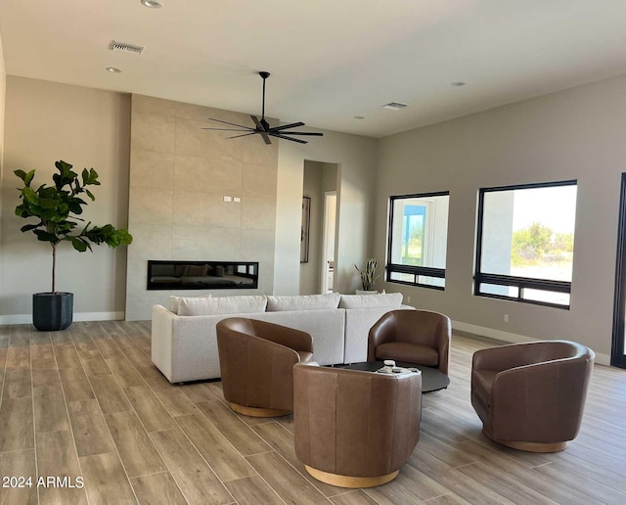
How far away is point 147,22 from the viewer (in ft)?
15.5

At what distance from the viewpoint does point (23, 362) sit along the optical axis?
4.86 m

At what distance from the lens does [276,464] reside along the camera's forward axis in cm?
290

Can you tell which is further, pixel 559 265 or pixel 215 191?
pixel 215 191

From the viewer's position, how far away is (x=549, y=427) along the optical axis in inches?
122

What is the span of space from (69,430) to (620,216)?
239 inches

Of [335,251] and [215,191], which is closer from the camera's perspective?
[215,191]

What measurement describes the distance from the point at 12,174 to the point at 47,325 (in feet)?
7.22

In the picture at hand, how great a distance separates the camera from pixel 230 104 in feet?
25.1

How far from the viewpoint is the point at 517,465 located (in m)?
2.99

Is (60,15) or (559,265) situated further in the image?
(559,265)

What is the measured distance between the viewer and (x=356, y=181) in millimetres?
9672

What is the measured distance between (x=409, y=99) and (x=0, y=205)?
597 centimetres

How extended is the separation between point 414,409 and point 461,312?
529 cm

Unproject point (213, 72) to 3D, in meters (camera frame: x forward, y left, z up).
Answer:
(6.12, 1.28, 2.31)

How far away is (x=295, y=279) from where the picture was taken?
9.06 metres

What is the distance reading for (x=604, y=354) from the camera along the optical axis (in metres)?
5.78

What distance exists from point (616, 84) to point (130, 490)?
6.50 metres

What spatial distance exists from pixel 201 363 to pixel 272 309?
854 millimetres

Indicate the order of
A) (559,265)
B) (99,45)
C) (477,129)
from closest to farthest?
(99,45) < (559,265) < (477,129)

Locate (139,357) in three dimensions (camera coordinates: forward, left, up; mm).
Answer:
(5246, 1912, -1158)

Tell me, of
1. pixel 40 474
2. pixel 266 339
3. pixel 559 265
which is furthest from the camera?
pixel 559 265

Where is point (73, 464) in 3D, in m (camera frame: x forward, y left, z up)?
(2.79, 1.40, -1.24)
